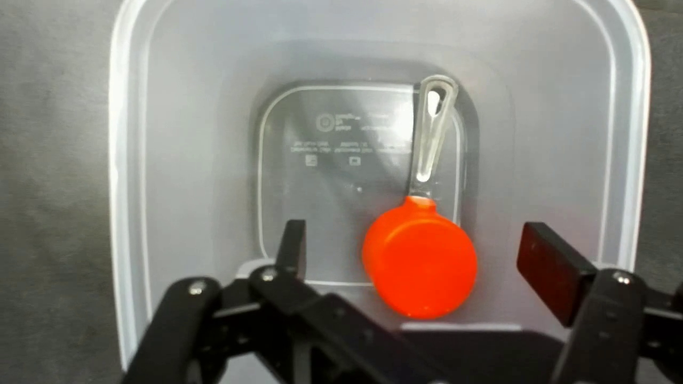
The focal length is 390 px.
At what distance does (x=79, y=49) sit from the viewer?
8.20 inches

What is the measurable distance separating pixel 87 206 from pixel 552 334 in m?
0.275

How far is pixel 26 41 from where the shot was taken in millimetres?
207

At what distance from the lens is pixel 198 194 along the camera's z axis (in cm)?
21.8

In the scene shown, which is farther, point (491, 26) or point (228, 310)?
point (491, 26)

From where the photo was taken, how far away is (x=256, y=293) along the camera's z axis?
0.106 meters

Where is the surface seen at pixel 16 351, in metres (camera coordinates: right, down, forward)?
(-0.186, 0.091, 0.224)

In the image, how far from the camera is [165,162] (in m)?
0.215

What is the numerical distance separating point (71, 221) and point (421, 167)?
0.197m

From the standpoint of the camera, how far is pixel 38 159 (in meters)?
0.214

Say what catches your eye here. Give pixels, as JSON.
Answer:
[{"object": "clear handle", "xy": [431, 134]}, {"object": "clear plastic container", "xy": [179, 170]}]

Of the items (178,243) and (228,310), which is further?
(178,243)

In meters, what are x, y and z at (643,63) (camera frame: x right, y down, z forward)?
(0.161, -0.069, 0.210)

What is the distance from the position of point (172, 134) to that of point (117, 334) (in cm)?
12.0

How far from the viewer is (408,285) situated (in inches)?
7.09

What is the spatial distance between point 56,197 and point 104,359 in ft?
0.318

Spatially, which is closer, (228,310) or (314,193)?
(228,310)

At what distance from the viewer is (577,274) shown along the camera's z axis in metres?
0.124
